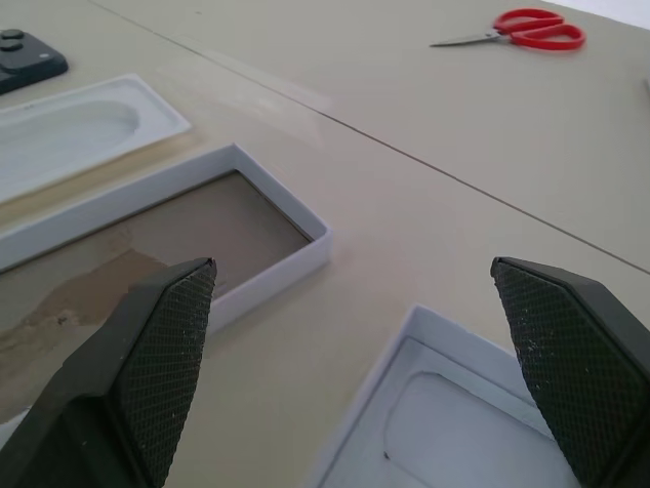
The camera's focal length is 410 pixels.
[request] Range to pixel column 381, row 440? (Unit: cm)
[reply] 15.7 centimetres.
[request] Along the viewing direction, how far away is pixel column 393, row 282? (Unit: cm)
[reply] 21.0 centimetres.
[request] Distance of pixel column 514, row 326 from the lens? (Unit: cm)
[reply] 9.4 centimetres.
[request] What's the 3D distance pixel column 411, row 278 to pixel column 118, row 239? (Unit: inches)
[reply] 6.2 inches.
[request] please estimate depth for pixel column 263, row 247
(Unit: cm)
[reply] 21.8 centimetres.
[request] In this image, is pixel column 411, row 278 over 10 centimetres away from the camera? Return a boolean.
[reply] True
